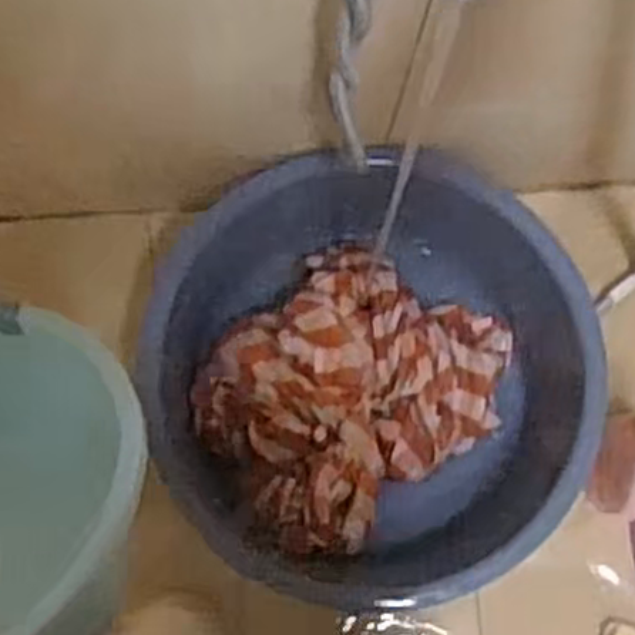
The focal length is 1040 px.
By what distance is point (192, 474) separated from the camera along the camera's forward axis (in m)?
1.192

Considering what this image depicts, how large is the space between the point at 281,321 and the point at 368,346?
10.3cm

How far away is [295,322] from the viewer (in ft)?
3.852

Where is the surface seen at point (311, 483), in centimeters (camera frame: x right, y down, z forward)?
(-0.7, 18.6, 116.5)

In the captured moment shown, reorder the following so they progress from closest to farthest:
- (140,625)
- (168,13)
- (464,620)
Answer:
(168,13) → (140,625) → (464,620)

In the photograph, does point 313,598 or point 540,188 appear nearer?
point 313,598

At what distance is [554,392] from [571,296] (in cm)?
14.6

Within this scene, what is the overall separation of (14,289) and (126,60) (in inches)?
15.47

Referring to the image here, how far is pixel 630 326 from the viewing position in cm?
137.2

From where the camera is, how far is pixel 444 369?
123.3 cm

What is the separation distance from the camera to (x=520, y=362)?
129.7cm

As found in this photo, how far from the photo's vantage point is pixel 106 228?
52.09 inches

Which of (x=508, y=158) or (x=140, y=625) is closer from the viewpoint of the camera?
(x=140, y=625)

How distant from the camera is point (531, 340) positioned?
130.6 cm

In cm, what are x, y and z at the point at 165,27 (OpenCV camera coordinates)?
(-15.2, -28.7, 105.9)

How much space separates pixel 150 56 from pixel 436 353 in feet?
1.505

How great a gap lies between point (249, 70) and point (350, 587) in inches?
23.10

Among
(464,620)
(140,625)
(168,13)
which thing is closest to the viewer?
(168,13)

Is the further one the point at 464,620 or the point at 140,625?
the point at 464,620

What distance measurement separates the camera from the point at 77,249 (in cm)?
133.7

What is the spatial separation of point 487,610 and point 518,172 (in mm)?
547

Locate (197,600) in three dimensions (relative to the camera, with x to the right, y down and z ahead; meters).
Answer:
(-0.138, 0.326, 1.177)

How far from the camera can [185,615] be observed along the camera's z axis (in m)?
1.166
